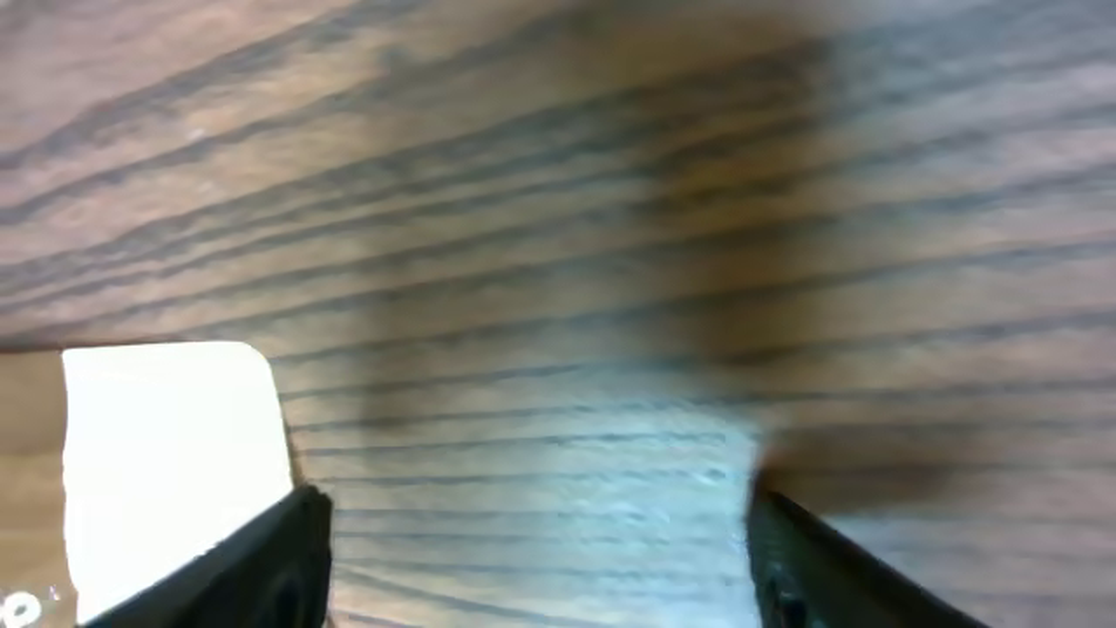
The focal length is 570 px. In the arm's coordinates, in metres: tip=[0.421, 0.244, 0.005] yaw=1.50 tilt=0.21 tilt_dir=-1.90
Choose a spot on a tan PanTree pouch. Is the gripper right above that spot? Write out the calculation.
Tan PanTree pouch: pixel (37, 587)
Where the gripper would land: (563, 482)
Gap right in the picture ≈ -0.103 m
Gap up in the picture ≈ -0.025 m
Picture right, in the arm's axes = (cos(yaw), sin(yaw)) = (cos(1.50), sin(1.50)) = (0.071, 0.997)
Picture up, in the arm's axes = (-sin(yaw), cos(yaw)) = (-0.997, 0.071)
Move = gap right · picture right + gap up · picture up = -0.103 · (0.071, 0.997) + (-0.025) · (-0.997, 0.071) = (0.018, -0.104) m
Target = tip + move = (0.421, 0.244) + (0.018, -0.104) = (0.439, 0.140) m
Length of the move = √(0.018² + (-0.104)²) = 0.106 m
Lined up (within 0.02 m)? 0.106 ≥ 0.02, so no
